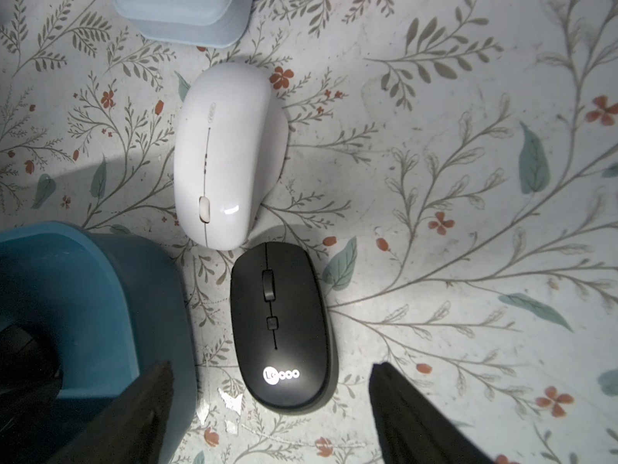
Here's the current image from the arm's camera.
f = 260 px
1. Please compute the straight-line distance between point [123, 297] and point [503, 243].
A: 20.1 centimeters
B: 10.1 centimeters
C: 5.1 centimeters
A
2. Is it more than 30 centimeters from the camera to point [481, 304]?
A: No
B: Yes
A
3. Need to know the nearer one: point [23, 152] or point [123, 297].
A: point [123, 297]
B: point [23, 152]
A
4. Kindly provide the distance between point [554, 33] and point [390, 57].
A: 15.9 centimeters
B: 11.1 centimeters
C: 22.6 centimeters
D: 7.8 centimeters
D
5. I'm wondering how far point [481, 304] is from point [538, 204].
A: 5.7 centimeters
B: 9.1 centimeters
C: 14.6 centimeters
A
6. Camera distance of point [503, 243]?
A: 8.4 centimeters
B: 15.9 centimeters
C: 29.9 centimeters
B
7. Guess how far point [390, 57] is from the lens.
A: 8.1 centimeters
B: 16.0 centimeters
B
